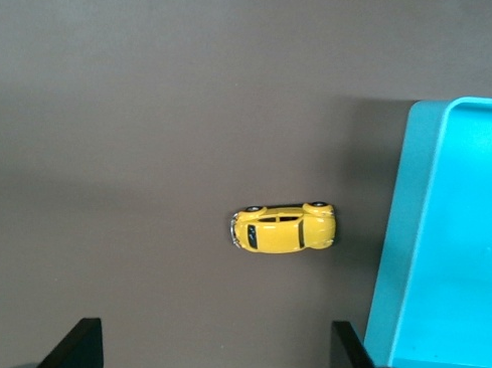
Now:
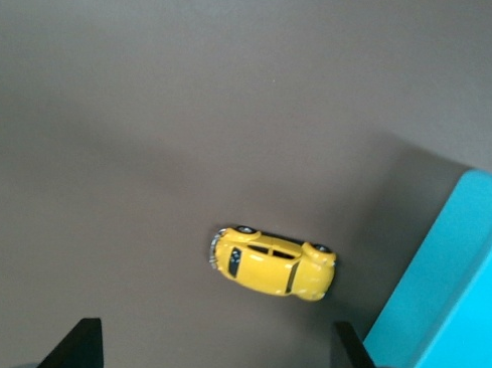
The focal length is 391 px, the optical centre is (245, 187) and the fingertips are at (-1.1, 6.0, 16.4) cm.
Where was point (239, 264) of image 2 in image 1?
[257, 237]
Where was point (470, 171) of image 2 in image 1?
[415, 103]
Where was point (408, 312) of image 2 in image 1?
[399, 231]
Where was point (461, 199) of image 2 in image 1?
[413, 128]
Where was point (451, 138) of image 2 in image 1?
[391, 82]
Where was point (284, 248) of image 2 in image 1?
[288, 213]
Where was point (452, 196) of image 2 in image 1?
[407, 127]
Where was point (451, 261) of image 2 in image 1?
[415, 182]
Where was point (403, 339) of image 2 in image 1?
[400, 260]
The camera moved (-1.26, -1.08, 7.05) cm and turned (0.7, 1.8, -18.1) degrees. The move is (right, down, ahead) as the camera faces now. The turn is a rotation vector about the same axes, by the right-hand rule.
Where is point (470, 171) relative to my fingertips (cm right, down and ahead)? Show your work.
Match in image 1: (415, 103)
Lens distortion: small
Without the rotation = (415, 103) rotated by (-0.7, -1.8, 18.1) degrees = (417, 163)
Disparity in x = 417 - 470 = -53 px
Pixels from centre = 417 - 245 = 172 px
Depth = (focal length · move right - pixels from centre · move ahead) / disparity = (391 · (-1.26) - 172 · 7.05) / (-53) = (-492.66 - 1212.6) / (-53) = -1705.26 / (-53) = 32.2 cm
Right of the camera = (x - centre x) · depth / focal length = (470 - 245) · 32.2 / 391 = 18.5 cm
Down from the camera = (y - centre y) · depth / focal length = (171 - 187) · 32.2 / 391 = -1.3 cm
Offset = (right, down, depth) - fingertips = (18.5, -1.3, 32.2) - (-1.1, 6.0, 16.4) = (19.6, -7.3, 15.8) cm
If I closed now, would that point be between the fingertips? no
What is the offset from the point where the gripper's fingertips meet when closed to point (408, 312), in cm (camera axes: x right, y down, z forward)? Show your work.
Match in image 1: (399, 231)
Lens distortion: small
Without the rotation = (399, 231) rotated by (-0.7, -1.8, 18.1) degrees = (364, 279)
Disparity in x = 364 - 408 = -44 px
Pixels from centre = 364 - 245 = 119 px
Depth = (focal length · move right - pixels from centre · move ahead) / disparity = (391 · (-1.26) - 119 · 7.05) / (-44) = (-492.66 - 838.95) / (-44) = -1331.61 / (-44) = 30.3 cm
Right of the camera = (x - centre x) · depth / focal length = (408 - 245) · 30.3 / 391 = 12.6 cm
Down from the camera = (y - centre y) · depth / focal length = (312 - 187) · 30.3 / 391 = 9.7 cm
Offset = (right, down, depth) - fingertips = (12.6, 9.7, 30.3) - (-1.1, 6.0, 16.4) = (13.7, 3.7, 13.9) cm
If I closed now, would that point be between the fingertips? no
